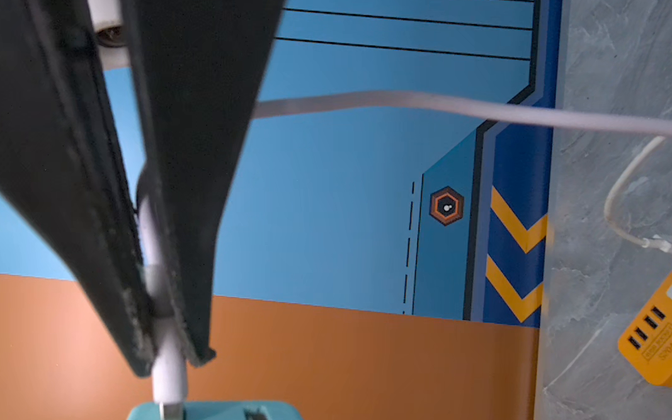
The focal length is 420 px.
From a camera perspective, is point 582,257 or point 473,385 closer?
point 582,257

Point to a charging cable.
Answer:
[169,388]

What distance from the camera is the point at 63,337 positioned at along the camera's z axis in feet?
1.49

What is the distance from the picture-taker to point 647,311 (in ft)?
1.42

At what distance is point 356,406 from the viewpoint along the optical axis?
0.54 metres

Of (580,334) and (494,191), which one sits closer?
(580,334)

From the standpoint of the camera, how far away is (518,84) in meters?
0.65

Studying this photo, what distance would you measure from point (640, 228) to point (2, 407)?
71.9 centimetres

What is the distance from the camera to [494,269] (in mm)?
611

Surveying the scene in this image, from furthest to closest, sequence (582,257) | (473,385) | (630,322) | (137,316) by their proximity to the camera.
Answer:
(473,385)
(582,257)
(630,322)
(137,316)

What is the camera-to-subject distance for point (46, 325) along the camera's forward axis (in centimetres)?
44.9

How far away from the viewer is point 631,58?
539 millimetres

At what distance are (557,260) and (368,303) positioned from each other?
215 mm

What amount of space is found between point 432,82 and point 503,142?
115mm

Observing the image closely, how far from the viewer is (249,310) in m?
0.52

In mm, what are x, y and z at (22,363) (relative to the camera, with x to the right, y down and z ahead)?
(-389, 178, 435)

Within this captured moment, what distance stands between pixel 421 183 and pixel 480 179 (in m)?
0.08

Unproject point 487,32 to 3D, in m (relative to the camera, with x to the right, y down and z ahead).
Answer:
(0.178, -0.209, 0.646)
